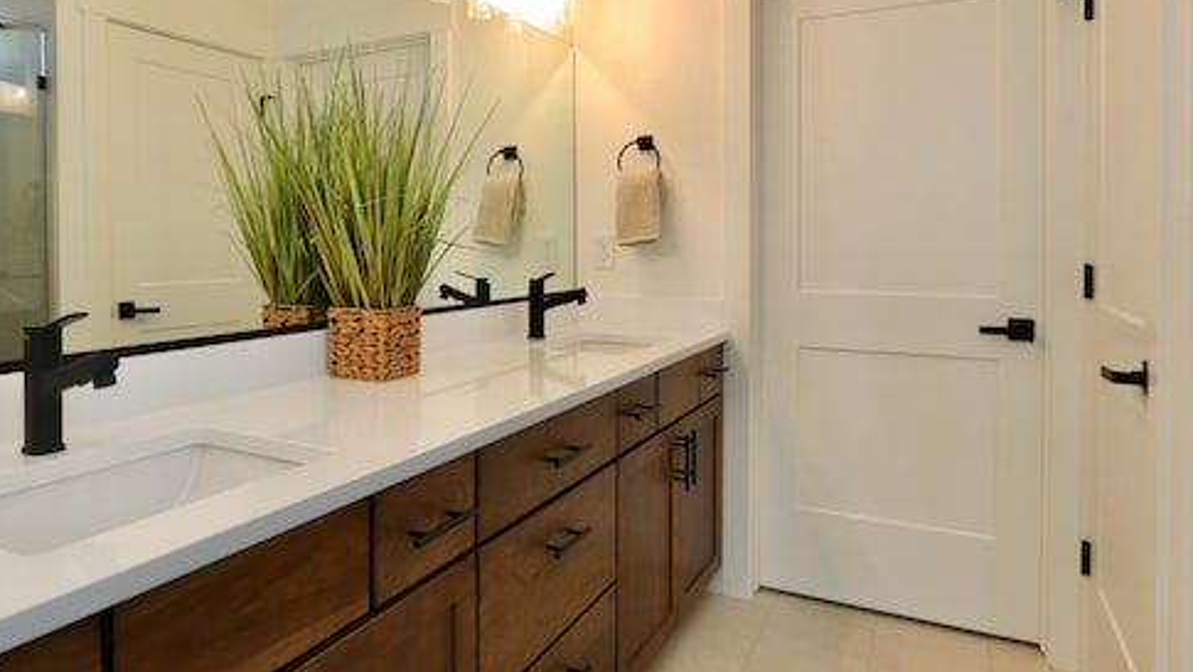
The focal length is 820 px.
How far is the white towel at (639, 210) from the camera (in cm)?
268.2
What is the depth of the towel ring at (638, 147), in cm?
273.8
